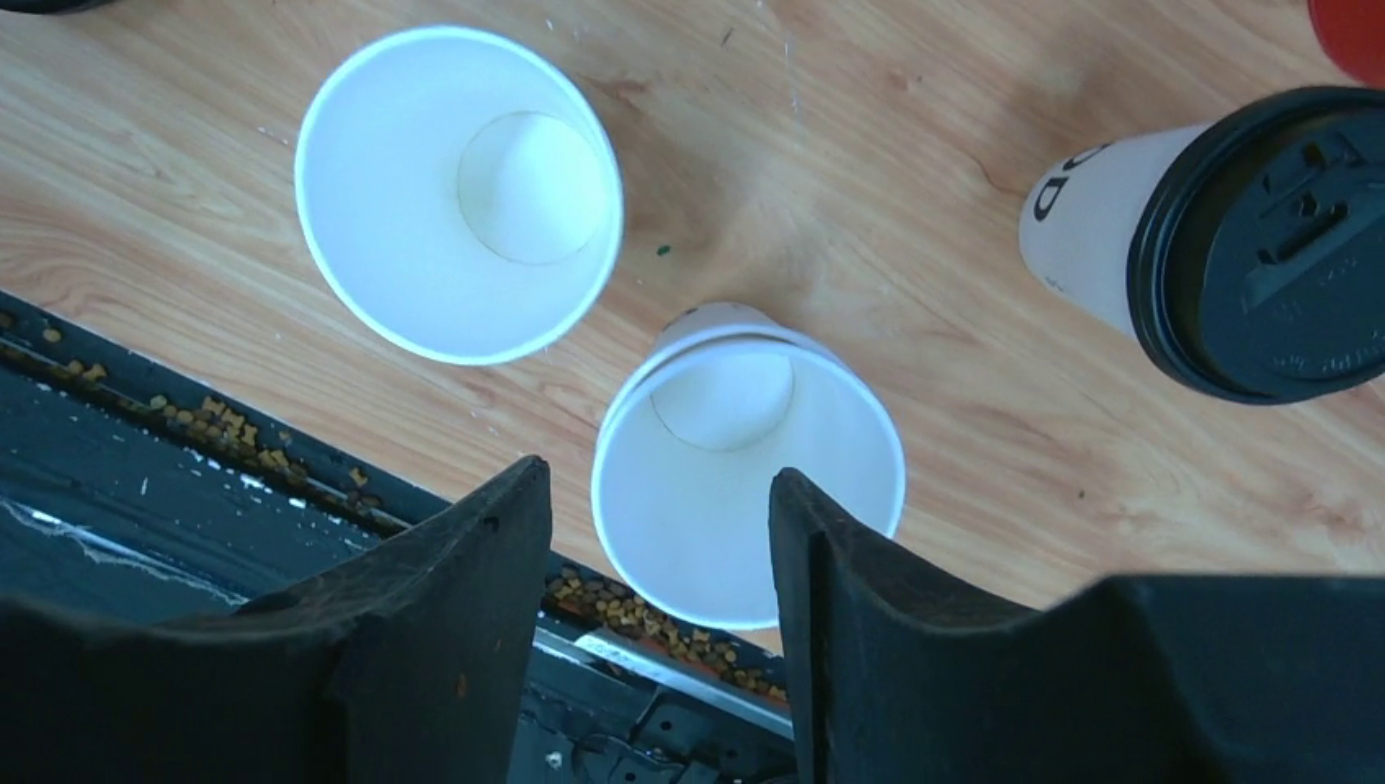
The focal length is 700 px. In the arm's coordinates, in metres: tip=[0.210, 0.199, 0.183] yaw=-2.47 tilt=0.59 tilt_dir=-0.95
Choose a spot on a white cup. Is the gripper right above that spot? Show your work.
White cup: pixel (516, 236)
Going straight down, the gripper lands at: (665, 320)
Gap right in the picture ≈ -0.061 m
Gap up in the picture ≈ 0.039 m
Picture right, in the arm's axes = (cos(yaw), sin(yaw)) = (cos(-2.47), sin(-2.47)) = (-0.783, -0.622)
Picture up, in the arm's axes = (-sin(yaw), cos(yaw)) = (0.622, -0.783)
Move = gap right × picture right + gap up × picture up = -0.061 × (-0.783, -0.622) + 0.039 × (0.622, -0.783) = (0.072, 0.007) m
New position = tip + move = (0.210, 0.199) + (0.072, 0.007) = (0.282, 0.206) m
Distance to move = √(0.072² + 0.007²) = 0.072 m
Lined up (within 0.02 m)? 0.072 ≥ 0.02, so no
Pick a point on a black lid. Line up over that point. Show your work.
Black lid: pixel (1256, 249)
Going straight down, the gripper lands at: (665, 320)
Gap right in the picture ≈ 0.161 m
Gap up in the picture ≈ 0.040 m
Picture right, in the arm's axes = (cos(yaw), sin(yaw)) = (cos(-2.47), sin(-2.47)) = (-0.783, -0.622)
Picture up, in the arm's axes = (-sin(yaw), cos(yaw)) = (0.622, -0.783)
Move = gap right × picture right + gap up × picture up = 0.161 × (-0.783, -0.622) + 0.040 × (0.622, -0.783) = (-0.101, -0.131) m
New position = tip + move = (0.210, 0.199) + (-0.101, -0.131) = (0.109, 0.068) m
Distance to move = √((-0.101)² + (-0.131)²) = 0.165 m
Lined up before moving (within 0.02 m)? 0.165 ≥ 0.02, so no
